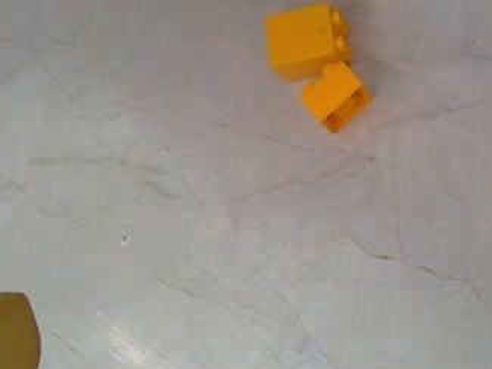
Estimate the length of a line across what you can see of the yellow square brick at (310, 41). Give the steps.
Physical size ≈ 4.8 cm
Edge pixels: (268, 53), (347, 32)
Apparent size = √((347 - 268)² + (53 - 32)²) = 82 px
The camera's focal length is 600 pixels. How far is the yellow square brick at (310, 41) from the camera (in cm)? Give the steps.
Distance = focal length · physical size / apparent size = 600 · 4.8 / 82 = 35.1 cm
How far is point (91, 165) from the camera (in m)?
0.39
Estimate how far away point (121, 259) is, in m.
0.36
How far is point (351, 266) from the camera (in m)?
0.32
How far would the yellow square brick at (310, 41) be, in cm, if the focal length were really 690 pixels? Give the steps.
Distance = focal length · physical size / apparent size = 690 · 4.8 / 82 = 40.4 cm
